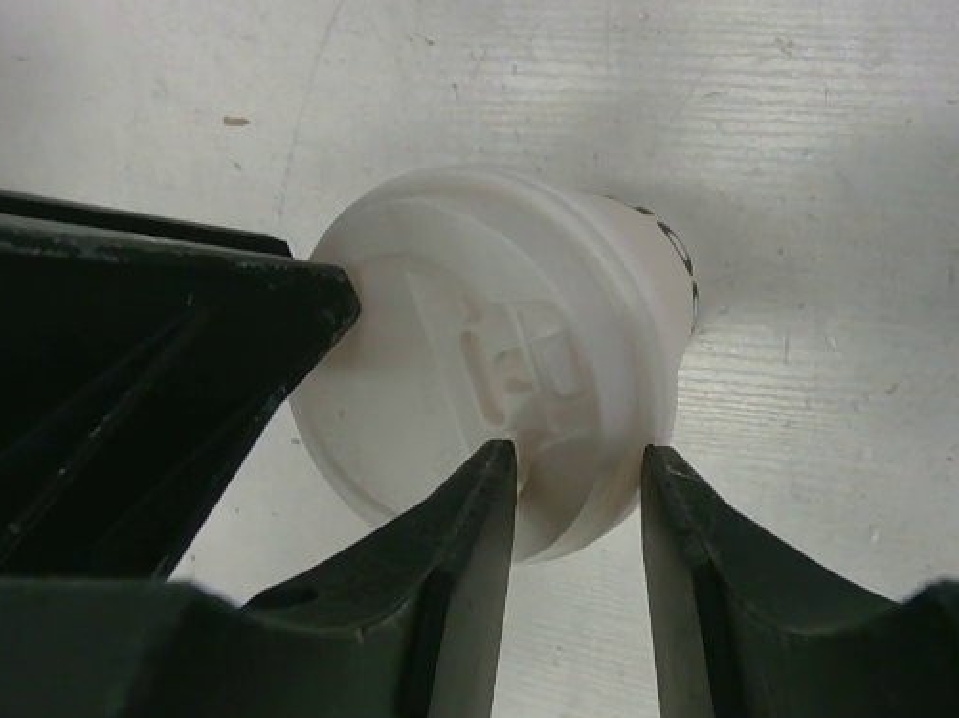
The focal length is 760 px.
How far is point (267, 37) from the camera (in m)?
0.28
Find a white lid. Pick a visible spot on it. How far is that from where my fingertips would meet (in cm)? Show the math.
Where the fingertips would meet: at (574, 460), depth: about 14.9 cm
White lid: at (527, 314), depth: about 13.8 cm
Ahead = object depth - fingertip depth = 13.8 - 14.9 = -1.1 cm
Right of the fingertips: about -0.8 cm
Down from the fingertips: about -2.8 cm
Distance = sqrt(ahead^2 + right^2 + down^2) = sqrt((-1.1)^2 + (-0.8)^2 + (-2.8)^2) = 3.1 cm
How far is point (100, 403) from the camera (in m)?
0.11
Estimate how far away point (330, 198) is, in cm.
28.7
